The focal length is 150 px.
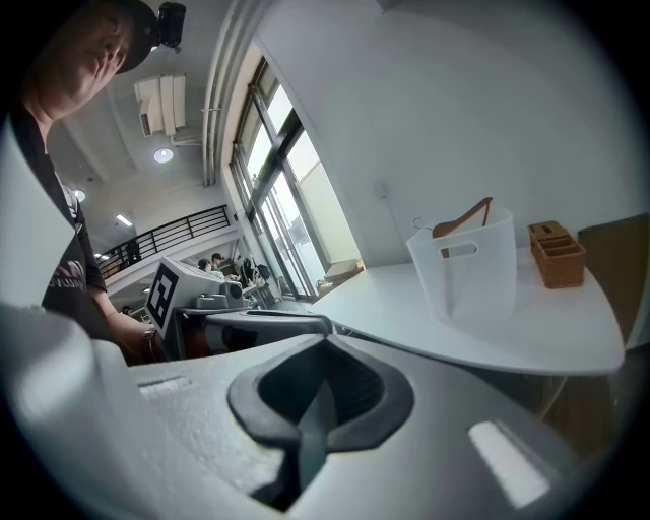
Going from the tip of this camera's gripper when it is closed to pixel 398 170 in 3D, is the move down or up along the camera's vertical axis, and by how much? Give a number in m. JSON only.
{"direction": "up", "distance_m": 0.603}

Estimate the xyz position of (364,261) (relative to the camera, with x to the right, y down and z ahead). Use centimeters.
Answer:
(34.1, 2.4, 131.6)

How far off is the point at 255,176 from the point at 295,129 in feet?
5.178

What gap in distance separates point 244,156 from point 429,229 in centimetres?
457.9

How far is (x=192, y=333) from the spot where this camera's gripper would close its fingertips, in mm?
119

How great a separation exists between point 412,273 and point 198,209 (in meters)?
6.366

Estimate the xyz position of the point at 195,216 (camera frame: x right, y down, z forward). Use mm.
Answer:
(-4492, -1458, 4295)

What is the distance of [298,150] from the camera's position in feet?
6.067

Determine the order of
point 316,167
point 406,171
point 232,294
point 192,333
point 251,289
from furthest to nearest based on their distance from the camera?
point 251,289 → point 316,167 → point 406,171 → point 232,294 → point 192,333

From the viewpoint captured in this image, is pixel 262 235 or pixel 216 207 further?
pixel 216 207

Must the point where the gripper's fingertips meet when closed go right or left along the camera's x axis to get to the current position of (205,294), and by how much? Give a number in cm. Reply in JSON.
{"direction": "left", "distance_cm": 11.5}

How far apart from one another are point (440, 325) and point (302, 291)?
3.225 meters

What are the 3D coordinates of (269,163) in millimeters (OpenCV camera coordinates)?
(-919, -1592, 2225)

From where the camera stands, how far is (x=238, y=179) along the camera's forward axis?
395.5 cm

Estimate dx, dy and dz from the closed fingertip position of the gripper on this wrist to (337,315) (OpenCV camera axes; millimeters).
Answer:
(65, 207, 573)

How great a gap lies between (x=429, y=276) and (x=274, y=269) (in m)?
4.256

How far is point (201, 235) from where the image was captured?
432.6cm

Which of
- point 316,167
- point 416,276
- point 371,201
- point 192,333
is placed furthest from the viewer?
point 316,167

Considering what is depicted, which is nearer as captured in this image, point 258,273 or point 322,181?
point 322,181

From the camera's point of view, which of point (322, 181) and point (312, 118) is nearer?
point (312, 118)

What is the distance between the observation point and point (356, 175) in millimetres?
1042

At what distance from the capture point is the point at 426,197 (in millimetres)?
770

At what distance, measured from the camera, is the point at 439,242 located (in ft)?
0.931

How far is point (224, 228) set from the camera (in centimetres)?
475.8

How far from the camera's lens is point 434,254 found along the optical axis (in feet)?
1.003

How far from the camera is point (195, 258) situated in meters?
4.554

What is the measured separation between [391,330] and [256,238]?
14.983ft
